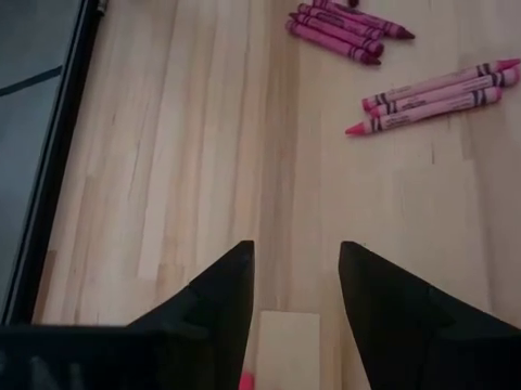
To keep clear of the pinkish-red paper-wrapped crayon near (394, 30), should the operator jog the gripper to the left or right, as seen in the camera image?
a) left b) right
a

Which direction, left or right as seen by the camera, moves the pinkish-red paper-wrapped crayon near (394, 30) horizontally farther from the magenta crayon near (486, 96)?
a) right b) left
b

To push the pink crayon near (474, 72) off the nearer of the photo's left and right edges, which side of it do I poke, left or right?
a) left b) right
a

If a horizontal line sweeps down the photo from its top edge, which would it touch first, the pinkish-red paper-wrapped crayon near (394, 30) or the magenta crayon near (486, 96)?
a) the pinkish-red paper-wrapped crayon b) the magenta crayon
a

